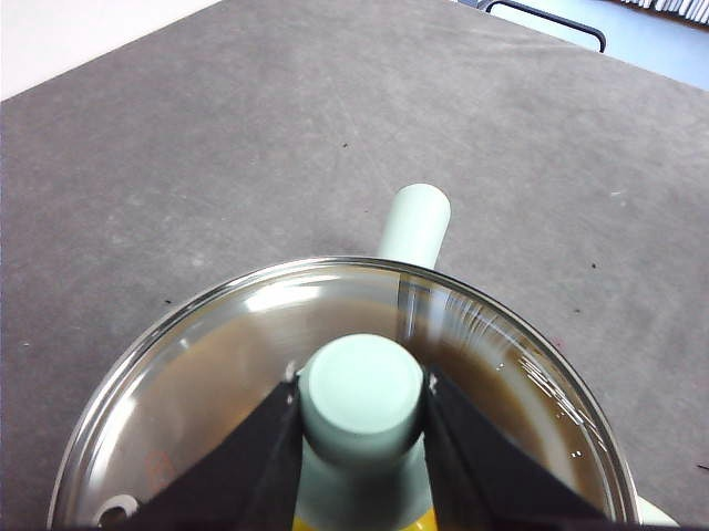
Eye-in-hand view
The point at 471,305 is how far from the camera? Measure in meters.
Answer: 0.183
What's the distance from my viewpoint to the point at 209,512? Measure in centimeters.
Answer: 7.0
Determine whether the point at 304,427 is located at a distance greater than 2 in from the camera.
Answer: yep
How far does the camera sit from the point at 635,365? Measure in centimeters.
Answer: 34.8
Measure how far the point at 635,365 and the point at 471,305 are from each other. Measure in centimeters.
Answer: 22.8
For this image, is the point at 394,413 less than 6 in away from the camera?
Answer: yep
